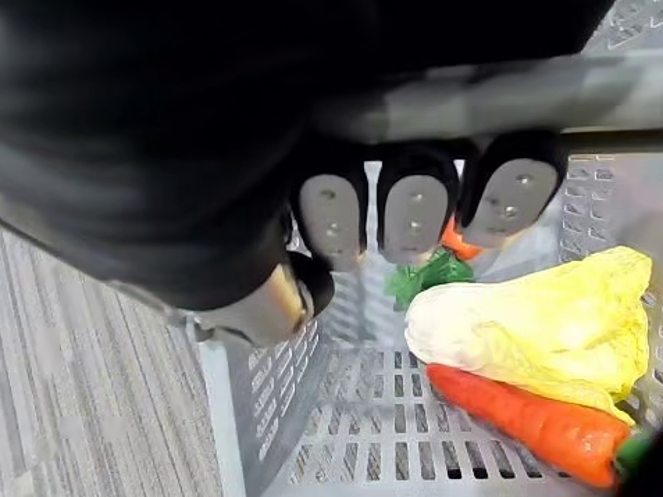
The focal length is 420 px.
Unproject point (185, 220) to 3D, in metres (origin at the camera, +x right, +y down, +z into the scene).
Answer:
(-0.021, -0.004, 0.062)

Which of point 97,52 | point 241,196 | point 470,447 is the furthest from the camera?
point 470,447

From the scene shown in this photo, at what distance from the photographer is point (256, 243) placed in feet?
0.239

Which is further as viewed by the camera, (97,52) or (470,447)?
(470,447)

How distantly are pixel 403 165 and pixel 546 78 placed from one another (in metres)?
0.027

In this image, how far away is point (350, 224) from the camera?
0.302ft

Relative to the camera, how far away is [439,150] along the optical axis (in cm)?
8.0

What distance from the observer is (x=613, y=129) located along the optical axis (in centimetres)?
7.2

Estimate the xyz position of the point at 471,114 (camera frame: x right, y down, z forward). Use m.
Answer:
(0.024, -0.023, 0.074)

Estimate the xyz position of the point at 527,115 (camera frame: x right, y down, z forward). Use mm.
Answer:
(33, -23, 73)

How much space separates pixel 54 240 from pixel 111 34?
0.123ft

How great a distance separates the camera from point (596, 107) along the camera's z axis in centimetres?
7.0

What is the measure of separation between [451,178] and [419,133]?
0.41 inches

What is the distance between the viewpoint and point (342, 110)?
0.254 ft

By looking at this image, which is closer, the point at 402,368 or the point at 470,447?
the point at 470,447

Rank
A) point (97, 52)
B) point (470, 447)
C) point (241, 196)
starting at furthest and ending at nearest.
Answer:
1. point (470, 447)
2. point (241, 196)
3. point (97, 52)

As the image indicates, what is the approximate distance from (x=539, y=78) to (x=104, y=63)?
0.064m

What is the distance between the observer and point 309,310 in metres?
0.109

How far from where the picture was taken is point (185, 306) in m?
0.081

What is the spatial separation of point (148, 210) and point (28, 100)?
1.8 centimetres

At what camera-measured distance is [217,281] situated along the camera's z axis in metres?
0.074

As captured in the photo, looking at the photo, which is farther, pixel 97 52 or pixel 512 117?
pixel 512 117
